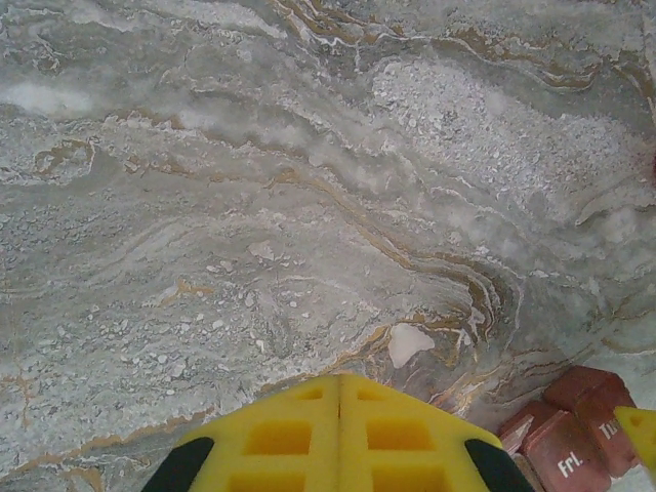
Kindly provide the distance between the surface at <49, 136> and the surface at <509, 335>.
Roughly 8.5 in.
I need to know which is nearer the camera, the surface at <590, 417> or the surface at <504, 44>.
The surface at <590, 417> is the nearer one.
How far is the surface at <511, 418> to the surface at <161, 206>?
The distance is about 7.2 in.
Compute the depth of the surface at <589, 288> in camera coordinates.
8.0 in, roughly.
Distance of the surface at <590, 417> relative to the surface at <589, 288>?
Estimated: 2.6 in.
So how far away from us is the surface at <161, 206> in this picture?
I'd say 6.4 in.
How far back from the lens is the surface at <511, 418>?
That's 7.3 in.
